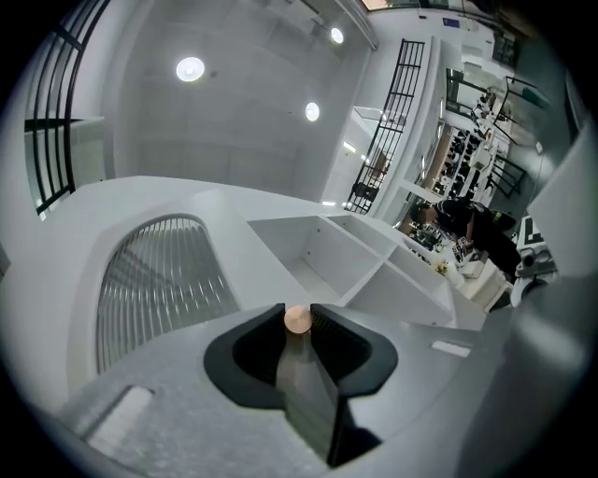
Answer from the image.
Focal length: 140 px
Depth of the small round knob @ x=297, y=319 from the viewer? Answer in meters. Digits only.
0.09
Figure out whether point x=237, y=122 or point x=337, y=289 is nearer the camera.
point x=337, y=289
Determine the distance from the small round knob @ x=297, y=319 to point x=399, y=246. Answer in meters. Digits only.
0.72
I want to know how far point x=266, y=204 is from point x=277, y=210. Answer in meters. Digits only.
0.14
distance camera point x=399, y=246
Answer in meters. Digits only.
0.61
